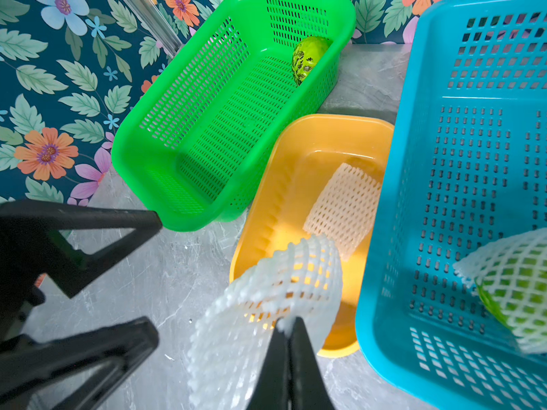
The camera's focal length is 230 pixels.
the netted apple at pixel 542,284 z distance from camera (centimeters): 16
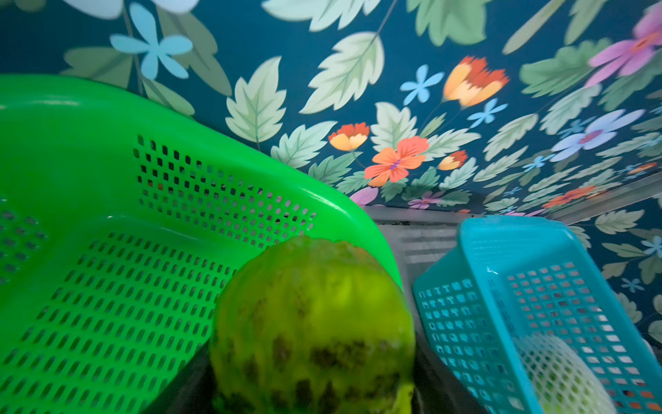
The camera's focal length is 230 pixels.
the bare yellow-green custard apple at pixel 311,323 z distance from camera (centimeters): 6
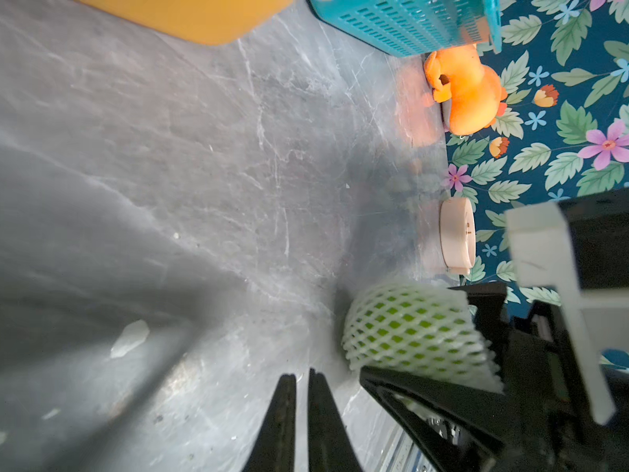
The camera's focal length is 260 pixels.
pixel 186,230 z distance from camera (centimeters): 11
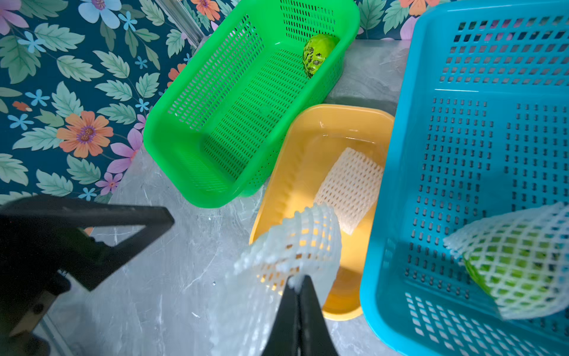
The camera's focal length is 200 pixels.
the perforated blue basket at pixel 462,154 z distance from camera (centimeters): 27
